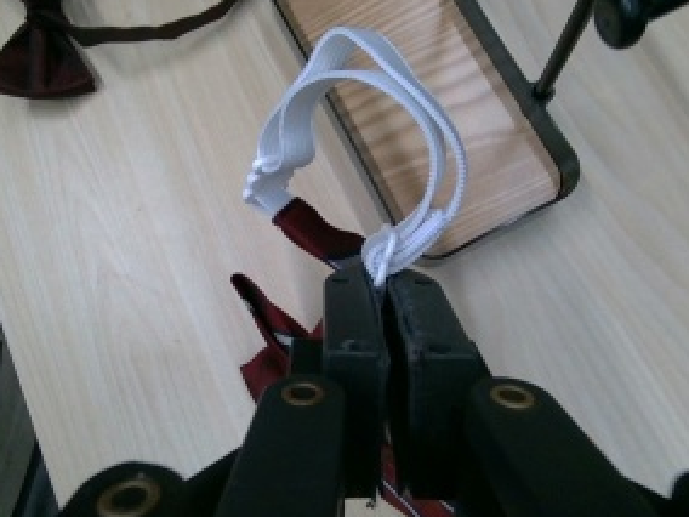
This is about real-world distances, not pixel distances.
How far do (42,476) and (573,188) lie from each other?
1.323 ft

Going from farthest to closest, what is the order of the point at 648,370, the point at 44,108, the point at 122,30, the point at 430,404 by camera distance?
the point at 44,108, the point at 122,30, the point at 648,370, the point at 430,404

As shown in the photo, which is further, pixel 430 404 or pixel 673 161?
pixel 673 161

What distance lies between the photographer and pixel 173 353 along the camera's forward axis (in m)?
0.292

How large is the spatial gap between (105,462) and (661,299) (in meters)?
0.314

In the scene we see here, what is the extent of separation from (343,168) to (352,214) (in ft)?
0.092

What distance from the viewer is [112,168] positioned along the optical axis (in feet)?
1.034

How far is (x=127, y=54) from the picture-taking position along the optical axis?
0.329 meters

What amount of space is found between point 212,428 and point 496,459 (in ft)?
0.821

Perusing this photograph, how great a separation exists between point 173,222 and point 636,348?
26.5 cm

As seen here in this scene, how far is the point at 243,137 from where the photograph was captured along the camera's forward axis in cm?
31.4

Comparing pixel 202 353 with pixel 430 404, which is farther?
pixel 202 353

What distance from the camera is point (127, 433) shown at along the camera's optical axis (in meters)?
0.285

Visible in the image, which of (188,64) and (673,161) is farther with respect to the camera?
(188,64)

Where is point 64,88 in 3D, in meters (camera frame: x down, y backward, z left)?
(-0.103, -0.314, 0.170)

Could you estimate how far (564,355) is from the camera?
28.4 cm

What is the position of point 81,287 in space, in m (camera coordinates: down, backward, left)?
(0.017, -0.302, 0.154)

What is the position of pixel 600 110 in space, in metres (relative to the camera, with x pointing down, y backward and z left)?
(-0.085, -0.308, -0.146)

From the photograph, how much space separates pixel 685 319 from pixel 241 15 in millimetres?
310

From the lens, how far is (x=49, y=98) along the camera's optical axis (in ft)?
1.030

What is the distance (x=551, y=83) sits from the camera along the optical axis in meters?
0.269

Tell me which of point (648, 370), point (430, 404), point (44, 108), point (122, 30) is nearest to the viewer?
point (430, 404)

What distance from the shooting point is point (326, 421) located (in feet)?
0.211
